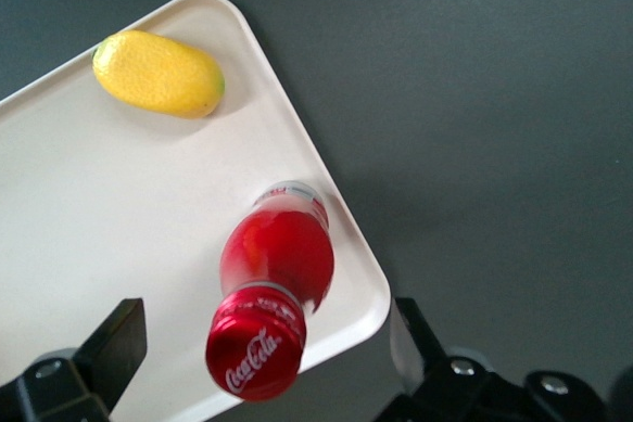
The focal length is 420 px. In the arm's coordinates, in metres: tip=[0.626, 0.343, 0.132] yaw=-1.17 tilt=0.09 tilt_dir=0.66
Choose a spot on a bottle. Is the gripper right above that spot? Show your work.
Bottle: pixel (276, 314)
Spot straight below the gripper: (264, 305)
Gap right in the picture ≈ 0.007 m
Gap up in the picture ≈ 0.008 m, after correcting for the viewing angle (in raw pixels, the point is below the landing spot)
Picture right, in the arm's axes = (cos(yaw), sin(yaw)) = (cos(-1.17), sin(-1.17)) = (0.390, -0.921)
Picture up, in the arm's axes = (-sin(yaw), cos(yaw)) = (0.921, 0.390)
Move = gap right · picture right + gap up · picture up = 0.007 · (0.390, -0.921) + 0.008 · (0.921, 0.390) = (0.010, -0.003) m
Target = tip + move = (0.626, 0.343) + (0.010, -0.003) = (0.636, 0.340) m
Distance to move = √(0.010² + (-0.003)²) = 0.010 m
Lined up (within 0.02 m)? 0.010 < 0.02, so yes
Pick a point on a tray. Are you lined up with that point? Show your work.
Tray: pixel (70, 216)
Spot straight below the gripper: (264, 305)
Gap right in the picture ≈ -0.153 m
Gap up in the picture ≈ 0.011 m
Picture right, in the arm's axes = (cos(yaw), sin(yaw)) = (cos(-1.17), sin(-1.17)) = (0.390, -0.921)
Picture up, in the arm's axes = (-sin(yaw), cos(yaw)) = (0.921, 0.390)
Move = gap right · picture right + gap up · picture up = -0.153 · (0.390, -0.921) + 0.011 · (0.921, 0.390) = (-0.050, 0.145) m
Target = tip + move = (0.626, 0.343) + (-0.050, 0.145) = (0.576, 0.488) m
Distance to move = √((-0.050)² + 0.145²) = 0.153 m
Lined up (within 0.02 m)? 0.153 ≥ 0.02, so no
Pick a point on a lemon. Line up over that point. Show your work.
Lemon: pixel (157, 74)
Spot straight below the gripper: (264, 305)
Gap right in the picture ≈ -0.071 m
Gap up in the picture ≈ 0.104 m
Picture right, in the arm's axes = (cos(yaw), sin(yaw)) = (cos(-1.17), sin(-1.17)) = (0.390, -0.921)
Picture up, in the arm's axes = (-sin(yaw), cos(yaw)) = (0.921, 0.390)
Move = gap right · picture right + gap up · picture up = -0.071 · (0.390, -0.921) + 0.104 · (0.921, 0.390) = (0.068, 0.106) m
Target = tip + move = (0.626, 0.343) + (0.068, 0.106) = (0.694, 0.449) m
Distance to move = √(0.068² + 0.106²) = 0.126 m
Lined up before the move (within 0.02 m)? 0.126 ≥ 0.02, so no
